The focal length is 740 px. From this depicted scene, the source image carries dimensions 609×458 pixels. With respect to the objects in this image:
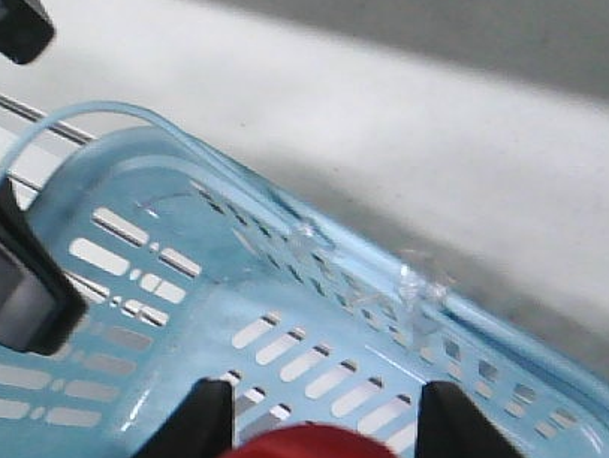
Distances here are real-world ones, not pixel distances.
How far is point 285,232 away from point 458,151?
0.513 ft

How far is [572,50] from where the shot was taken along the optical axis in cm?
42.1

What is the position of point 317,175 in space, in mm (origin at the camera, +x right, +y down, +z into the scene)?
(8, -31, 439)

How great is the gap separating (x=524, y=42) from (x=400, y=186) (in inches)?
4.61

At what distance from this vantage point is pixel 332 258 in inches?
11.13

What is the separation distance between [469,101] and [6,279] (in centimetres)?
28.3

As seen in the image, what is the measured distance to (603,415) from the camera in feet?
0.790

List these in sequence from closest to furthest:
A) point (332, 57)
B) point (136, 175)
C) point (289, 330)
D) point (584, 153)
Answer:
point (136, 175) < point (584, 153) < point (289, 330) < point (332, 57)

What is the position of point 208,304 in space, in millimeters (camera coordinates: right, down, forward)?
(-55, 44, 431)

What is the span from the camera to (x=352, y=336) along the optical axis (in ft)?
1.320

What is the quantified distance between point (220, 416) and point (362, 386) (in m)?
0.293

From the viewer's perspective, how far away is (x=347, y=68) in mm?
479

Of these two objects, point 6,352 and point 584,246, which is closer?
point 6,352

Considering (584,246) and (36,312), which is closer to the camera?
(36,312)

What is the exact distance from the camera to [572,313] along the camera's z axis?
1.113ft

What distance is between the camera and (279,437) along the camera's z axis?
9.4cm

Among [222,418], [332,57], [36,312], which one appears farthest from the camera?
[332,57]

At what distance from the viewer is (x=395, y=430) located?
374 millimetres

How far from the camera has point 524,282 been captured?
0.355m

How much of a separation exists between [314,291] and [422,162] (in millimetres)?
95

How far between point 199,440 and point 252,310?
0.332 meters

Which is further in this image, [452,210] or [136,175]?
[452,210]

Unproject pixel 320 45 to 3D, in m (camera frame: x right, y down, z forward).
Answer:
(0.011, -0.122, 0.499)
